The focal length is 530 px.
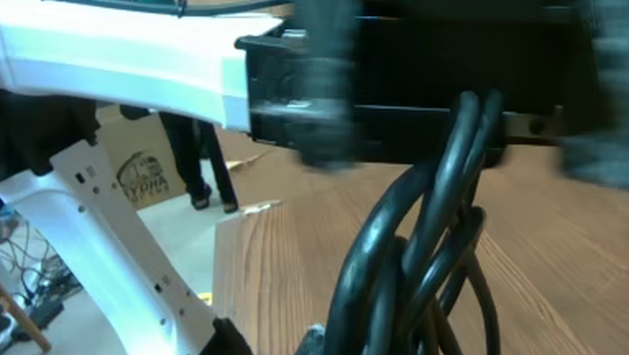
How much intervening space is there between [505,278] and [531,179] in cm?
27.4

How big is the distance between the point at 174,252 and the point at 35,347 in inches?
27.56

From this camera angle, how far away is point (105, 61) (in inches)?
12.64

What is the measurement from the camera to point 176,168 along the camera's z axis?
3.27 metres

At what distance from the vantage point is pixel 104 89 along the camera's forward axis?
330mm

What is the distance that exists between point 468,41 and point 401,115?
0.03 m

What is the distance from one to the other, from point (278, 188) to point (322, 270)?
10.66 inches

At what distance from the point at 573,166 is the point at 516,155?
0.88m

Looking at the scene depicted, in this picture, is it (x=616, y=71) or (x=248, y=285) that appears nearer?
(x=616, y=71)

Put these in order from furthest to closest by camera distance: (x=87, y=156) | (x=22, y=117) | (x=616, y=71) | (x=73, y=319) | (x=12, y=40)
(x=73, y=319) → (x=87, y=156) → (x=22, y=117) → (x=12, y=40) → (x=616, y=71)

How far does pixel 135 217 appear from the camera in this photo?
0.44 meters

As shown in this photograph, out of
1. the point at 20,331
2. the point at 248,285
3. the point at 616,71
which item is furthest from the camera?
the point at 20,331

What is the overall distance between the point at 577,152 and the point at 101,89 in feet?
0.90

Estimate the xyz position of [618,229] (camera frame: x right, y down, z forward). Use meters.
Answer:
(0.433, 0.074, 0.716)

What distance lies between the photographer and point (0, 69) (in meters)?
0.35

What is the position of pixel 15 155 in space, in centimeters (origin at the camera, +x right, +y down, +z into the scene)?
(-19.8, -1.5, 38.0)

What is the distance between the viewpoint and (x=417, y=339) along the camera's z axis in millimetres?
90

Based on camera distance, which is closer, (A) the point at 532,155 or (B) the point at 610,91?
(B) the point at 610,91

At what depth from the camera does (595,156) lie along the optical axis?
0.455ft

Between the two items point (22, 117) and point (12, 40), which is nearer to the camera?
point (12, 40)

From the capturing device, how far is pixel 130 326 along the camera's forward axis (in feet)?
1.46

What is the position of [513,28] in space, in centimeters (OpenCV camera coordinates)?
(6.3, -4.7, 16.0)

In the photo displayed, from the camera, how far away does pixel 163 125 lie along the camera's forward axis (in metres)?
3.16
